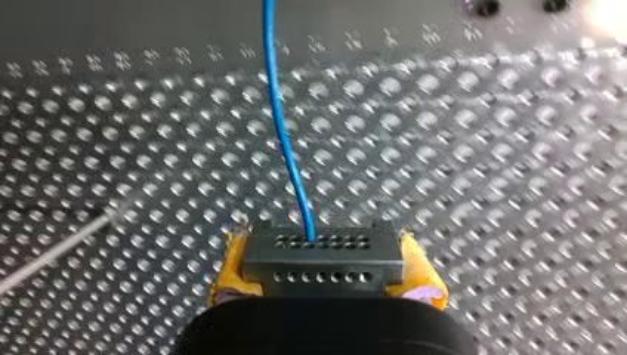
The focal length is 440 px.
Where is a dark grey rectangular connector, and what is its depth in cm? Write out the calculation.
Position in the image: (345, 265)
Edges: (244, 260), (401, 258)
Size in pixels = sqrt((401 - 244)^2 + (260 - 258)^2) = 157 px
Real size ≈ 4.0 cm
Depth = focal length * real size / size in pixels = 440 * 4.0 / 157 = 11.2 cm
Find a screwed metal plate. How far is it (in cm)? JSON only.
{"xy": [457, 110], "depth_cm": 24.1}
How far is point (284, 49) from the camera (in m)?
0.247
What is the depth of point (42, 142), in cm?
30.6
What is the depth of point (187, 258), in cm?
31.8
